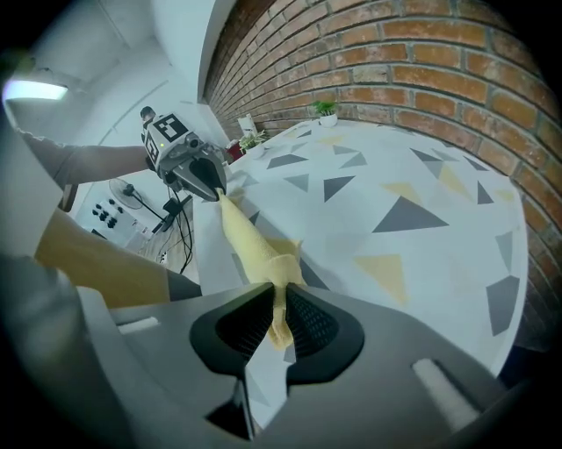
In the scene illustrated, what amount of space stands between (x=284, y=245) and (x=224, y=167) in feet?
1.063

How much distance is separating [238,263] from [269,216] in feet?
0.309

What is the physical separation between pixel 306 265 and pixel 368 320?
4.28 inches

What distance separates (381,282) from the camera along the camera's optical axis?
0.110 metres

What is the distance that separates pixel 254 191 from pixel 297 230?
6.27 inches

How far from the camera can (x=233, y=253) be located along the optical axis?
0.206 meters

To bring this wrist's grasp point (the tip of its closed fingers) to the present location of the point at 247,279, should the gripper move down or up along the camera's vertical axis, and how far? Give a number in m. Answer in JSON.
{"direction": "down", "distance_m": 0.030}

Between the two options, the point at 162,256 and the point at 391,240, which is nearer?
the point at 391,240

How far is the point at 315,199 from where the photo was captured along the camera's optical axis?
214 mm

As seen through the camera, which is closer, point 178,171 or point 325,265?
point 325,265

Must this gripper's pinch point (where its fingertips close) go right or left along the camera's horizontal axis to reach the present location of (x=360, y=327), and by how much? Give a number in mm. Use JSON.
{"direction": "right", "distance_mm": 41}

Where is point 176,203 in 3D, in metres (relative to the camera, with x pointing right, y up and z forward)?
(-2.115, 0.318, 2.193)

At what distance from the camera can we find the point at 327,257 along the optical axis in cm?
15.0

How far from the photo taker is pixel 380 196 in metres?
0.170

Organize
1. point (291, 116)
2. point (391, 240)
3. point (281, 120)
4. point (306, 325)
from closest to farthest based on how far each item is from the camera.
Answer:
point (306, 325) < point (391, 240) < point (291, 116) < point (281, 120)

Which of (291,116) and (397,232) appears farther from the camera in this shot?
(291,116)

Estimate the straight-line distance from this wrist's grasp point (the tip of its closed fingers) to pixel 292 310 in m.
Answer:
0.029

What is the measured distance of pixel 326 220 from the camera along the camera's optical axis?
7.19 inches

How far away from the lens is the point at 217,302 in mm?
62

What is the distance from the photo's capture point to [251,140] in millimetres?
368

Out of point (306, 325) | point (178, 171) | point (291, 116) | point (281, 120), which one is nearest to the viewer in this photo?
point (306, 325)

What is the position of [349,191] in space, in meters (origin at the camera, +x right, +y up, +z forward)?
(0.108, 0.044, 0.197)

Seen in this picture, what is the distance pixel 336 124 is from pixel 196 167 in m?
0.461

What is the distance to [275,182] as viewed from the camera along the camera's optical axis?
28.8cm

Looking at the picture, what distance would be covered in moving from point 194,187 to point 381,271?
1.002 feet

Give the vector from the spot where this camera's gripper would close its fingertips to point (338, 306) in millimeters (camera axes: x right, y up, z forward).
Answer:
(38, 4, -44)

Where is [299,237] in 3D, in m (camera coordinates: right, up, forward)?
(0.023, -0.026, 0.182)
